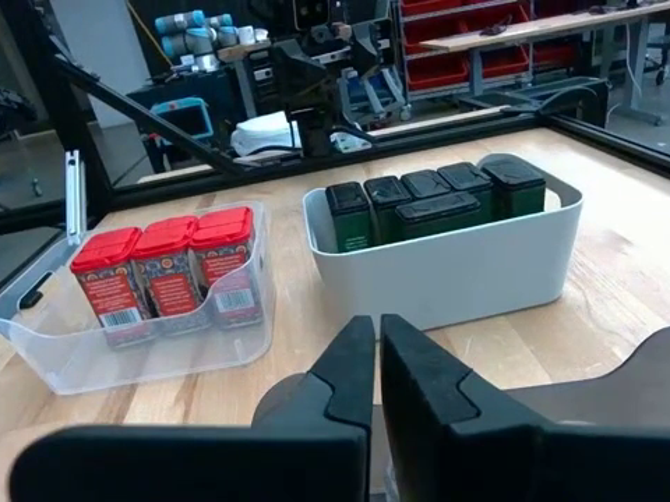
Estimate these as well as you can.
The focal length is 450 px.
### Find the distance between the spot at [71, 29] and the camera. No need to be exact. Say it as you would aloud.
Four hundred fifty centimetres.

### is the camera less than 200 centimetres away from the spot at [286, 193]
Yep.

### Estimate the distance from the camera to the spot at [553, 317]. No need to be exact. Say it as you would aloud.
Thirty-three centimetres.

### Estimate the distance from the camera to the spot at [90, 28]. No need to be exact. Say it as you would aloud.
Four hundred forty-nine centimetres.

### Say how far the spot at [286, 193] is from the spot at [553, 317]. No need to be exact. Say it as you would aloud.
Forty-four centimetres.

